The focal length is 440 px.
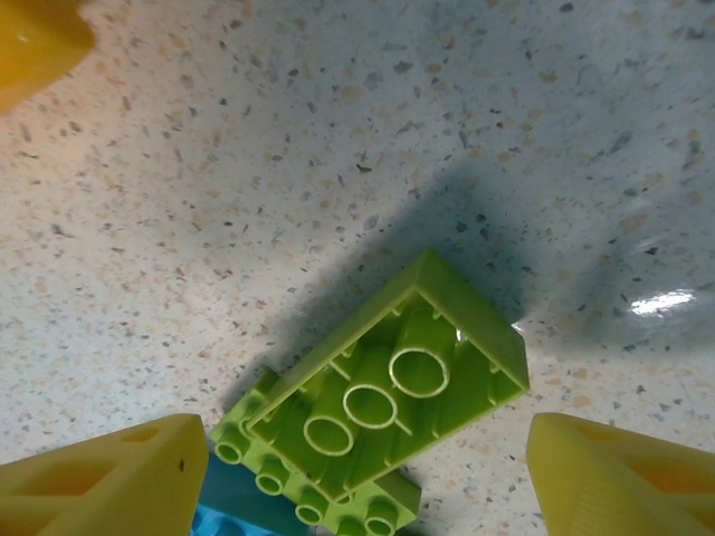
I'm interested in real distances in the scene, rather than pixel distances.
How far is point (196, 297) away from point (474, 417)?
3.34 inches

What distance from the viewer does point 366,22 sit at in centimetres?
8.6

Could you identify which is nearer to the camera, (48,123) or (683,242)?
(683,242)

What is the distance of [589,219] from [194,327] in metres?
0.112

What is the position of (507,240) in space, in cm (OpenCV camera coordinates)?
(3.3, -0.7, 9.7)

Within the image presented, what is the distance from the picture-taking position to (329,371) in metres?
0.116

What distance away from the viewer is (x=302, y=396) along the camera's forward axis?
0.117 meters

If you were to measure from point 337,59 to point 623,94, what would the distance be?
0.056m

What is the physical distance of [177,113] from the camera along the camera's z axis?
0.106m

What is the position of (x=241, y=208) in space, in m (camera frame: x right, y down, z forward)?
(-0.030, -0.016, 0.112)

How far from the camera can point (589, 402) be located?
109 millimetres

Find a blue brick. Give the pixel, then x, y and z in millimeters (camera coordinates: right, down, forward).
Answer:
[218,519], at (-46, 81, 142)

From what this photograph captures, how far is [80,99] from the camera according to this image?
0.111m

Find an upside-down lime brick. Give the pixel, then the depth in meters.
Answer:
[391, 385], 0.098 meters

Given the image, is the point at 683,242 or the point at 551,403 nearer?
the point at 683,242

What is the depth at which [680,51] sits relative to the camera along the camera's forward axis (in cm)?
7.5

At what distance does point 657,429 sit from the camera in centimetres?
10.7

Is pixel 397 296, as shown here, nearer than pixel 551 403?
Yes

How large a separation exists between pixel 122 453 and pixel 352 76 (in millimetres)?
83
